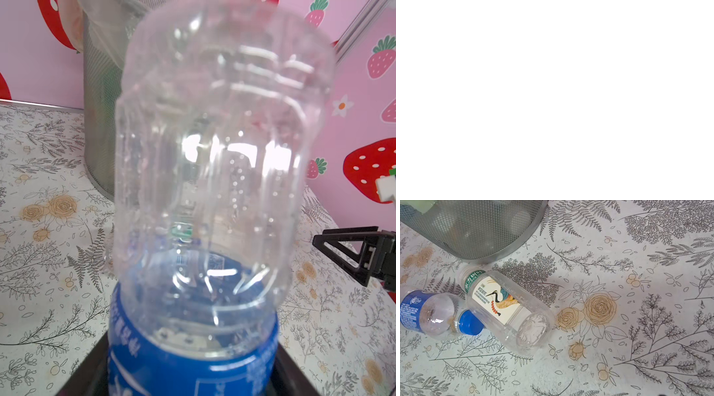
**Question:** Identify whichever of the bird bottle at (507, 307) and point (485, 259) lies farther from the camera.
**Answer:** point (485, 259)

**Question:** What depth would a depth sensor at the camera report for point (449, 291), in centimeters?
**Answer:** 34.6 centimeters

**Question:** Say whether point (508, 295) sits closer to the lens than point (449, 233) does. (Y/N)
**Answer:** Y

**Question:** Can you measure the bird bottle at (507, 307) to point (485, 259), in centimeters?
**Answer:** 14.9 centimeters

